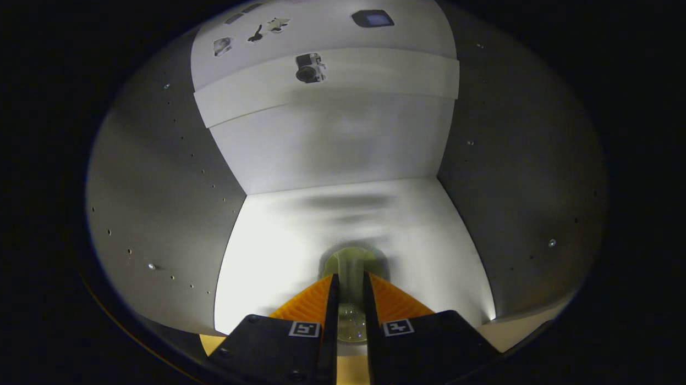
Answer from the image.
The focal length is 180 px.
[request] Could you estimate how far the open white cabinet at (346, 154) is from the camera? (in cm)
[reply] 25.7
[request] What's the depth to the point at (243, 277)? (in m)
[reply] 0.181
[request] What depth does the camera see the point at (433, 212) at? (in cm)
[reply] 23.1
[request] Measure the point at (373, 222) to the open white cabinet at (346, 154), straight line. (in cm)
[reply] 11.7
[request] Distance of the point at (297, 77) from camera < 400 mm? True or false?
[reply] true
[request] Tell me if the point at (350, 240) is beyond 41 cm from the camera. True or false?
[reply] false
